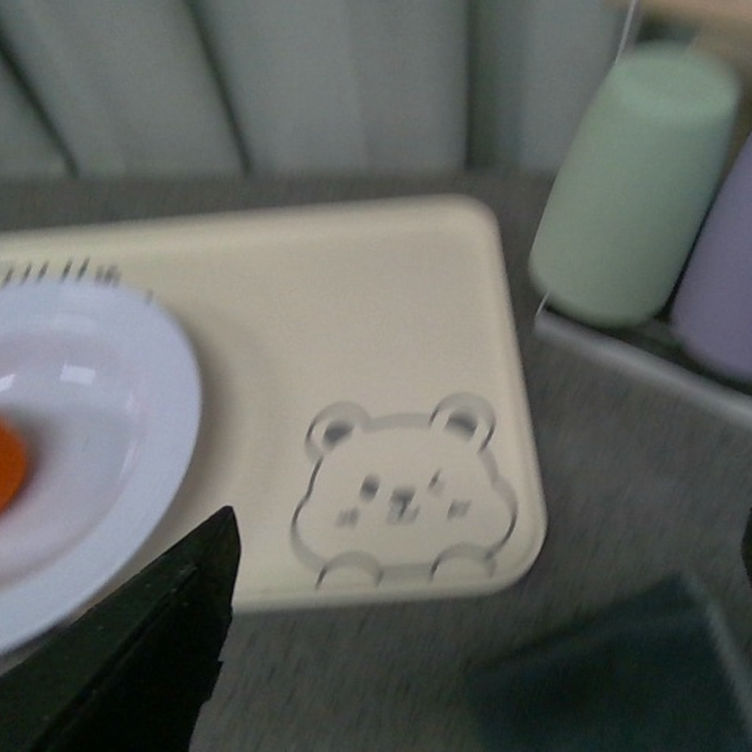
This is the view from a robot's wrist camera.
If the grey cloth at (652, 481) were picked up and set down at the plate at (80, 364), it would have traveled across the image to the left.
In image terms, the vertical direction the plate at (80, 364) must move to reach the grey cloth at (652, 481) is down.
